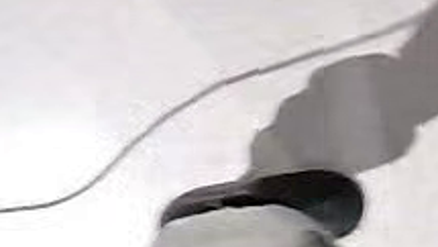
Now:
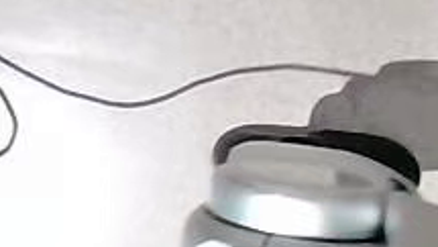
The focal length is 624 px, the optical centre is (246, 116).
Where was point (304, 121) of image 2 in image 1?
[239, 178]
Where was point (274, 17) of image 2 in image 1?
[180, 83]
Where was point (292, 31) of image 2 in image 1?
[202, 92]
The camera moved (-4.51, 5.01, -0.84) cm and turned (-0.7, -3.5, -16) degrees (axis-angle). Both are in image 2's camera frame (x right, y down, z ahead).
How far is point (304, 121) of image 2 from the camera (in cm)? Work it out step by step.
In image 1: (239, 178)
Lens distortion: small
Corrected for the turn = (239, 178) rotated by (0.7, 3.5, 16) degrees = (261, 171)
Shift in y = 171 - 121 = 50 px
Pixels from centre = 171 - 116 = 55 px
Depth = (focal length * move down - pixels from centre * move ahead) / shift = (624 * 5.01 - 55 * (-0.84)) / 50 = (3126.24 - (-46.2)) / 50 = 3172.44 / 50 = 63.4 cm
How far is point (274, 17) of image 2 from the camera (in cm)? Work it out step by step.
In image 1: (180, 83)
Lens distortion: small
Corrected for the turn = (180, 83) rotated by (0.7, 3.5, 16) degrees = (230, 64)
Shift in y = 64 - 17 = 47 px
Pixels from centre = 64 - 116 = -52 px
Depth = (focal length * move down - pixels from centre * move ahead) / shift = (624 * 5.01 - (-52) * (-0.84)) / 47 = (3126.24 - 43.68) / 47 = 3082.56 / 47 = 65.6 cm
